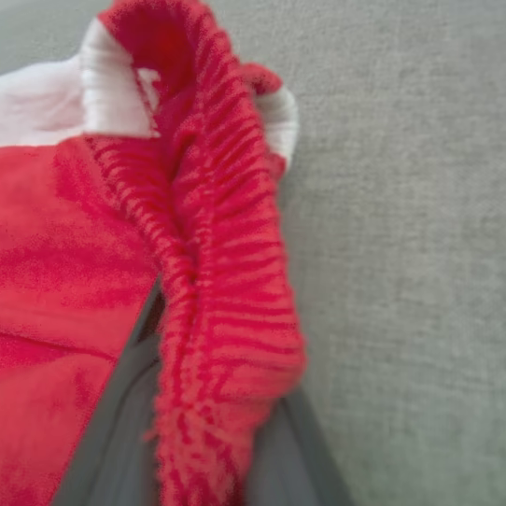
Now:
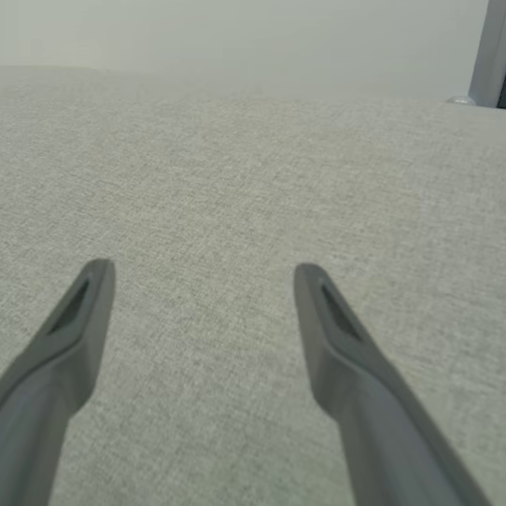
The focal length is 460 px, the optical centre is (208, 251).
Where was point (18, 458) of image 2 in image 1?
on the gripper
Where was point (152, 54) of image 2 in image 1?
out of view
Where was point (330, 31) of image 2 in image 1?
out of view
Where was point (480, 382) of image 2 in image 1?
[335, 176]
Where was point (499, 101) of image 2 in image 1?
out of view
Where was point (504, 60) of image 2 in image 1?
out of view
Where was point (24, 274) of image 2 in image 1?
out of view
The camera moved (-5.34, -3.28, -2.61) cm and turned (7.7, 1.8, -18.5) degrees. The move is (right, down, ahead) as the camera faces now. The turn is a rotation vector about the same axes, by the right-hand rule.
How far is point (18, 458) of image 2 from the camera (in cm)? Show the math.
Match in image 1: it moves with the camera, so can't triangulate
Depth ≈ 6.4 cm
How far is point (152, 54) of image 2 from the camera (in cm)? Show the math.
Match in image 1: out of view, so can't triangulate
Depth ≈ 74.5 cm
